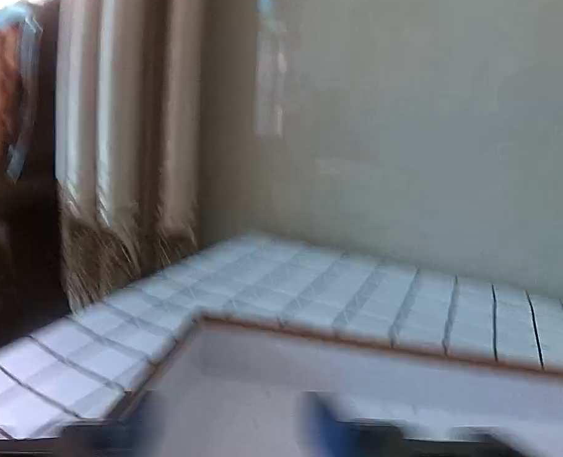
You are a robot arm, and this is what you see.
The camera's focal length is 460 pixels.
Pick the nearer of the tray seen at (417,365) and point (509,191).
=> The tray seen at (417,365) is nearer.
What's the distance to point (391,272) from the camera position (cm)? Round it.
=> Its depth is about 54 centimetres.
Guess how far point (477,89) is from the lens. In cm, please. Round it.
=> I'd estimate 52 centimetres.
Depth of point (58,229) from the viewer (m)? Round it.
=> The camera is 0.65 metres from point (58,229).
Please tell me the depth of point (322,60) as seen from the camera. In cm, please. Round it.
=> Point (322,60) sits about 59 centimetres away.
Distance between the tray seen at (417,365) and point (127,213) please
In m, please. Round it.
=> Somewhere around 0.45 metres.
